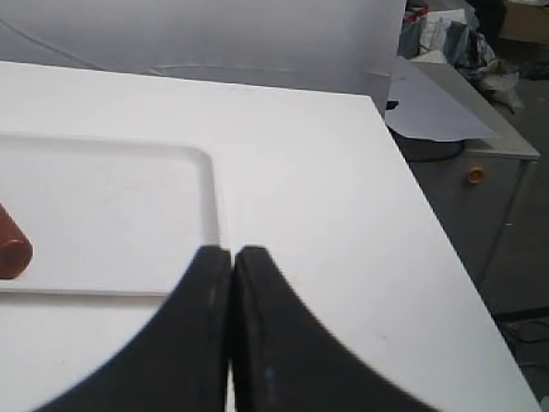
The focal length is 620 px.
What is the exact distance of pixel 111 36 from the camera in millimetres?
750

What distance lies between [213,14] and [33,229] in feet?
1.381

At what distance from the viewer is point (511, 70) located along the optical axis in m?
3.079

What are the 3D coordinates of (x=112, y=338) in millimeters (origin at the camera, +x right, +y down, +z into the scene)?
(-94, 77, 365)

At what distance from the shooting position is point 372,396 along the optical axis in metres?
0.071

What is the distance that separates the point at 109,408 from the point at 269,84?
772 mm

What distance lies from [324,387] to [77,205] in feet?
1.377

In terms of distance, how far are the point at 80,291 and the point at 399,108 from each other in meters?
0.735

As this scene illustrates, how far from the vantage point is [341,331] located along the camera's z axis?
0.405 meters

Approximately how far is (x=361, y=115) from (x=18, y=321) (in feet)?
1.432

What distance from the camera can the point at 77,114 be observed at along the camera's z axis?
1.901 feet

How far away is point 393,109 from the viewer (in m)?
1.010

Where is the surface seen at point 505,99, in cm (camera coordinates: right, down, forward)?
(102.2, -47.9, 284.4)

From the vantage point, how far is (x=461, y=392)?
0.383 m

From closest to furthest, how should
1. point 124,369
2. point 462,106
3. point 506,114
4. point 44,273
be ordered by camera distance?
point 124,369, point 44,273, point 462,106, point 506,114

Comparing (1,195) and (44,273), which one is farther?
(1,195)

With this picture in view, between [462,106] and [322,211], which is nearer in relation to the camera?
[322,211]

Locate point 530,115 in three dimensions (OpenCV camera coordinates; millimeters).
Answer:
(1085, -389, 2741)

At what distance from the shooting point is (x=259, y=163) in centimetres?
56.0

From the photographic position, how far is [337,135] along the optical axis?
63.2cm

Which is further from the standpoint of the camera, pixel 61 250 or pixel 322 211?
pixel 322 211

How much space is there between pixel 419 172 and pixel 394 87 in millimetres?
162

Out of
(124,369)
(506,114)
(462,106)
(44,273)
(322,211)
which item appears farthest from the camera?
(506,114)
